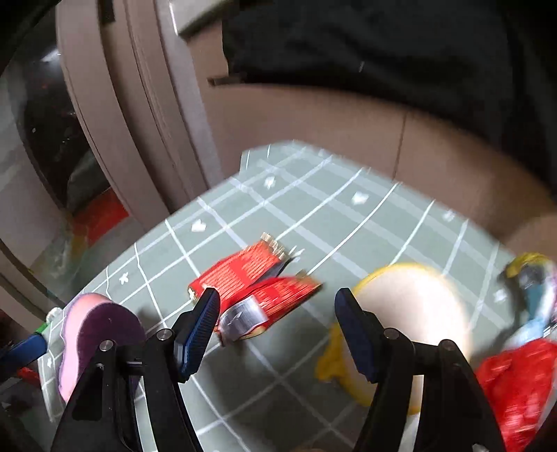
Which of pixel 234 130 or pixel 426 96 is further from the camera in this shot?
pixel 234 130

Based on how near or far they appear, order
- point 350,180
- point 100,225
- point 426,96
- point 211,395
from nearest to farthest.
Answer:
point 211,395 < point 426,96 < point 350,180 < point 100,225

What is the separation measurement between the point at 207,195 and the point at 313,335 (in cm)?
20.4

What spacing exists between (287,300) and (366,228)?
4.12 inches

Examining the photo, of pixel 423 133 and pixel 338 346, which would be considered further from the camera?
pixel 423 133

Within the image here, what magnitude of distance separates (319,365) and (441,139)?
0.789 ft

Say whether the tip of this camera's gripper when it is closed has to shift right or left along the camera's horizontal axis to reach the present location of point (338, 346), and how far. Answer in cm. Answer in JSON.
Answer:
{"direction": "right", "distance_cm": 3.6}

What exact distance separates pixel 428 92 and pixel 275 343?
0.254 metres

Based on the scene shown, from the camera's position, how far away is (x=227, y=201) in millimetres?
243

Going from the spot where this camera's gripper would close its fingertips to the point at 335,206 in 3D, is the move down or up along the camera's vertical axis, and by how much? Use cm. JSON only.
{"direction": "up", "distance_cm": 6.7}

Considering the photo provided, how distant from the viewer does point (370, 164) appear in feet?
0.837

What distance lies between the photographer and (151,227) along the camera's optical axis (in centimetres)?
59.4

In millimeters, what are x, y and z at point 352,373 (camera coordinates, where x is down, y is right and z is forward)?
(80, 44, 100)

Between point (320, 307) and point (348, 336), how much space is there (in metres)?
0.060

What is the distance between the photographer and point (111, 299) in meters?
0.168

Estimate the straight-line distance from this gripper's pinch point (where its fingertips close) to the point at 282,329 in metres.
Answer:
0.032

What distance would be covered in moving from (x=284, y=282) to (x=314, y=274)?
0.094ft

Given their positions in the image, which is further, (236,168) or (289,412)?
(236,168)

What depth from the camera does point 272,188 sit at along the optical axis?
0.247 meters

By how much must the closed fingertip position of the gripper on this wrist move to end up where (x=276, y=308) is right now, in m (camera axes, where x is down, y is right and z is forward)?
(0.013, -0.002, 0.009)

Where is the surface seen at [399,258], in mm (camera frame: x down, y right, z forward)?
(20, 106, 163)

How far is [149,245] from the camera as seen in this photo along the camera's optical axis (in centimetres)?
21.2

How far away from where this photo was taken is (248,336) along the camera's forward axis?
0.135 meters

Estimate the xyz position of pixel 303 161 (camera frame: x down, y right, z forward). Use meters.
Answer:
(-0.100, 0.036, 0.278)

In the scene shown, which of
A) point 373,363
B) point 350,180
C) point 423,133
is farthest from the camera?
point 350,180

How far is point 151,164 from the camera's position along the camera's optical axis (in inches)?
20.63

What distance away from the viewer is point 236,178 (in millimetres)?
273
